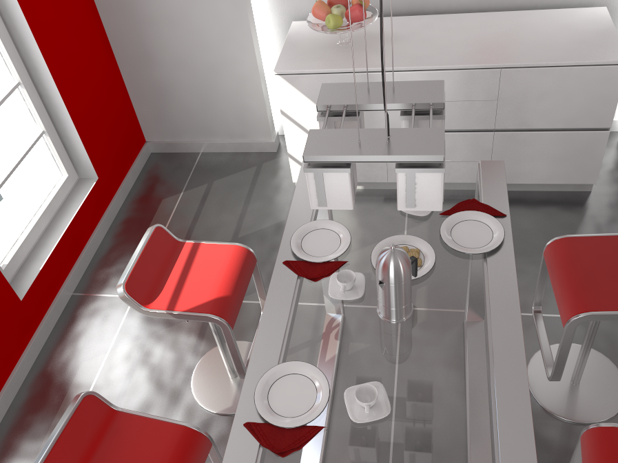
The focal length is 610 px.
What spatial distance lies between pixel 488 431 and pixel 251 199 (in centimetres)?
263

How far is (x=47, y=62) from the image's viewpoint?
3309 mm

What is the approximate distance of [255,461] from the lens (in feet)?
5.24

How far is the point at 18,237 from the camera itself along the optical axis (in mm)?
3284

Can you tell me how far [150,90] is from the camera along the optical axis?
13.6 feet

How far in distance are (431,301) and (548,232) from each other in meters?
1.82

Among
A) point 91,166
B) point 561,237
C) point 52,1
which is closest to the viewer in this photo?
point 561,237

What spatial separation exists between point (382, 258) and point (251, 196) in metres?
2.36

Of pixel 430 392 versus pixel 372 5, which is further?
pixel 372 5

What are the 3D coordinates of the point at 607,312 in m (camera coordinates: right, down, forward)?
(1.03, 0.28, 2.11)

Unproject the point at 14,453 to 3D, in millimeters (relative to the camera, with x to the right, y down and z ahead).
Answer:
(-1372, 1035, 2828)

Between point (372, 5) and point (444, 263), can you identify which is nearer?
point (444, 263)

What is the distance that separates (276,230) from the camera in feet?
12.2

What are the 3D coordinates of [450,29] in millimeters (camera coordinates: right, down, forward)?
(801, -1143, 3467)

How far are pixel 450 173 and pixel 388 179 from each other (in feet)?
0.79

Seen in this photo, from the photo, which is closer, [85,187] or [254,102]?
[85,187]

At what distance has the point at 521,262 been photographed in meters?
3.31

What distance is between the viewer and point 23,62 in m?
3.31

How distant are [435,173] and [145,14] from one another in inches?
119

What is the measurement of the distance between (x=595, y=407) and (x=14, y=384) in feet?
9.03

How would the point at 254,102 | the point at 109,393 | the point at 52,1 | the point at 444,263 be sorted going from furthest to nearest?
the point at 254,102 → the point at 52,1 → the point at 109,393 → the point at 444,263

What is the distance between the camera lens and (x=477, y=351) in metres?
1.76

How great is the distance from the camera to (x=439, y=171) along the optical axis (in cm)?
129
